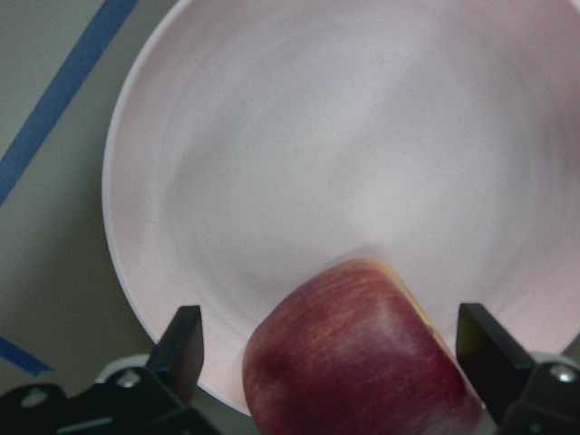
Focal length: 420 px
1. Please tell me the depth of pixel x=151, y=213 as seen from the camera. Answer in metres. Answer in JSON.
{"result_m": 0.166}
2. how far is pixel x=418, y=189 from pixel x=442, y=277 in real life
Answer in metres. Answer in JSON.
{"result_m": 0.042}
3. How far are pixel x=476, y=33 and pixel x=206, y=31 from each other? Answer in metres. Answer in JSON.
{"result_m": 0.098}
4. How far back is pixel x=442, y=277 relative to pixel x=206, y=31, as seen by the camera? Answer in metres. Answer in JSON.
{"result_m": 0.041}
